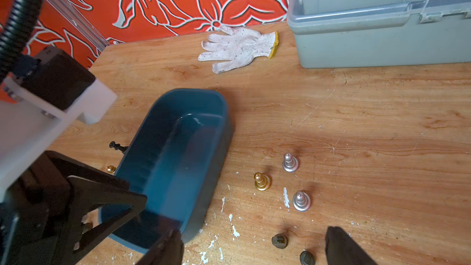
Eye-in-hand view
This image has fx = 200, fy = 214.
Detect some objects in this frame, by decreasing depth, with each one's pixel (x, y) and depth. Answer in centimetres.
- white glove: [242, 45]; 49.2 cm
- blue plastic bin: [175, 158]; 38.5 cm
- gold chess pawn: [262, 181]; 30.2 cm

